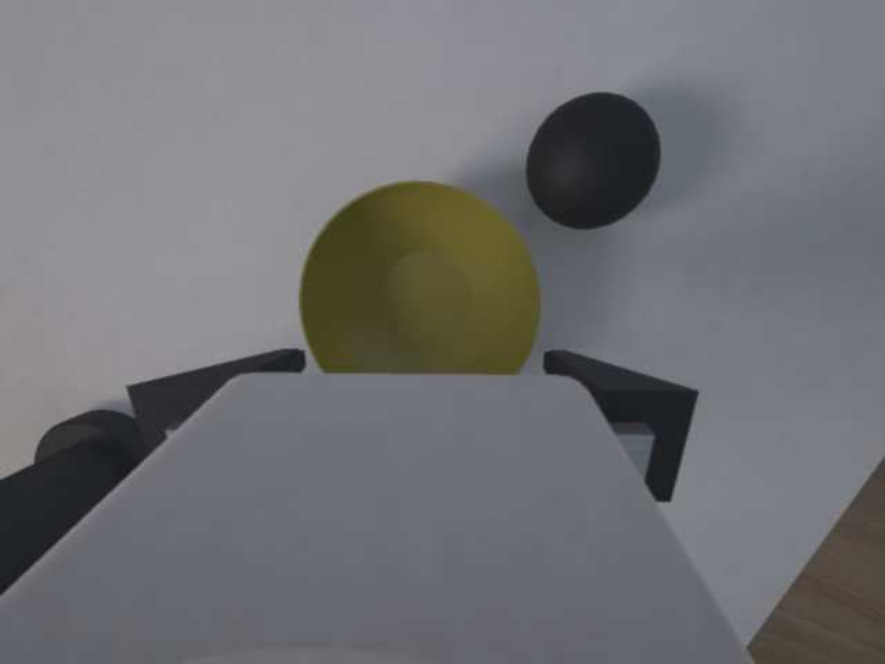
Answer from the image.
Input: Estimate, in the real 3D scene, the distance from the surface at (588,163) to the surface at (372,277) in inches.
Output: 6 inches
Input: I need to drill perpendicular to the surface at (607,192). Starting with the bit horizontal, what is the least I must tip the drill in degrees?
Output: 56°
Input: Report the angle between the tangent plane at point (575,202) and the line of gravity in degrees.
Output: 42°
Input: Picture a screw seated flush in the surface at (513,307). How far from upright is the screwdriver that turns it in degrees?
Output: 51°
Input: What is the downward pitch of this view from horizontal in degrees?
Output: 78°
